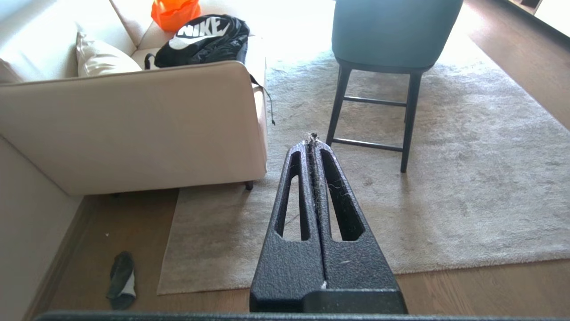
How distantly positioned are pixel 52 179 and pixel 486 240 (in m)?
1.677

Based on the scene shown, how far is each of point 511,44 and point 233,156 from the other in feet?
7.144

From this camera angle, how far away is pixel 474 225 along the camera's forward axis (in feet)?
3.709

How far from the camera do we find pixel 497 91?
65.25 inches

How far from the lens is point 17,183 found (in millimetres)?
973

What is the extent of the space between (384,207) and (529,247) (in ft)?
1.749

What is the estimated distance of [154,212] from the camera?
127.8 cm

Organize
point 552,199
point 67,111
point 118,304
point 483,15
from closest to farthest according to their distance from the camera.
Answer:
point 67,111 → point 118,304 → point 552,199 → point 483,15

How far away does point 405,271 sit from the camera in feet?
3.378

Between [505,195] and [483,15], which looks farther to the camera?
[483,15]

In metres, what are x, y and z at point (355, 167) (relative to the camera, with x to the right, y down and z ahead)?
(0.327, 0.015, 1.358)

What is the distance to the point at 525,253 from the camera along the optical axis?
3.468 feet

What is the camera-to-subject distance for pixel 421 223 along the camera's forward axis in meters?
1.147

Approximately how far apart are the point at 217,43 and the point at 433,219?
115.5 cm

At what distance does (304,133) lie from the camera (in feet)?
4.915

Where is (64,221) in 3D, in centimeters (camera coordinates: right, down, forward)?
(-90.2, 23.3, 116.1)

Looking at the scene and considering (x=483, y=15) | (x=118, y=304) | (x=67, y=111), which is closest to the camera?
(x=67, y=111)

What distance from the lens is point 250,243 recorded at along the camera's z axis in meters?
1.145

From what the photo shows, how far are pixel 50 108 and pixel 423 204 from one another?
1372 millimetres

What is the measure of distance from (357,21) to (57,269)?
55.31 inches

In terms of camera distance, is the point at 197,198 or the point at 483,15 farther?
the point at 483,15

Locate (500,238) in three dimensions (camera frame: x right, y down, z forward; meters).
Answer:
(0.824, 0.285, 1.093)
